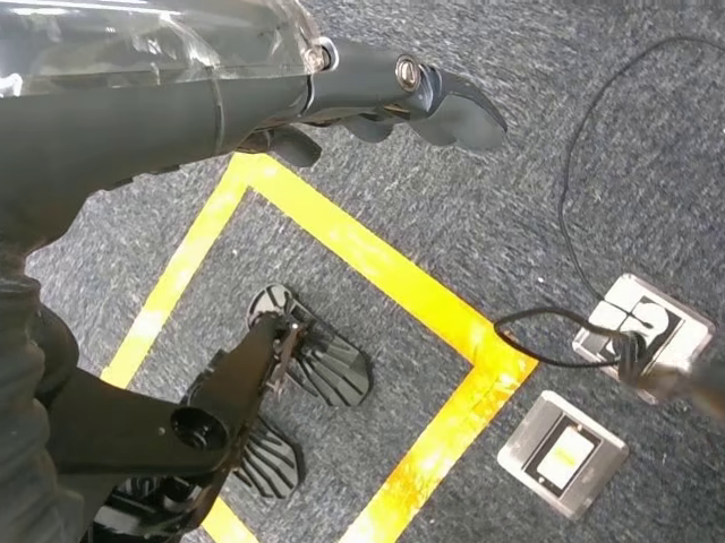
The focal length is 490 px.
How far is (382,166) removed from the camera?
732 millimetres

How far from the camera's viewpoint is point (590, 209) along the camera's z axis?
0.604m

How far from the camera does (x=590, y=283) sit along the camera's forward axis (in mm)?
598

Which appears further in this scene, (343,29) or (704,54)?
(343,29)

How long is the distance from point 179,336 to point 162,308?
0.219 ft

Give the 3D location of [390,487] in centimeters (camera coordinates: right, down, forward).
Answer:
(3.9, 30.4, 68.7)

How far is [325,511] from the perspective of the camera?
728 millimetres

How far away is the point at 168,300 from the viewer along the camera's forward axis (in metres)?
0.897

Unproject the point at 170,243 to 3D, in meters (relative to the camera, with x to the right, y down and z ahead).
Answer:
(-0.352, -0.051, 0.905)

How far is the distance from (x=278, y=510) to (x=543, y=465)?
0.409 m

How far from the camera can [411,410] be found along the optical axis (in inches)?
26.88

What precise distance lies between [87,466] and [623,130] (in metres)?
0.642

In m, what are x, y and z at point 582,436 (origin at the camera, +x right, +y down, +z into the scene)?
(0.269, 0.201, 0.589)

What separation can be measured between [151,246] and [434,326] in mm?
570

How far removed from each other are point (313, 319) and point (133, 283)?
0.413m

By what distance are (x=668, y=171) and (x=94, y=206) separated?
101.2cm

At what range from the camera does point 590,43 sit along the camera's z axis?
2.029 ft

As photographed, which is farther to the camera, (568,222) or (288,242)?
(288,242)

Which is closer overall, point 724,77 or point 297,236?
point 724,77

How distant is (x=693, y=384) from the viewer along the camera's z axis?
54.5 cm

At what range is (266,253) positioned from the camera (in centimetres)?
80.9
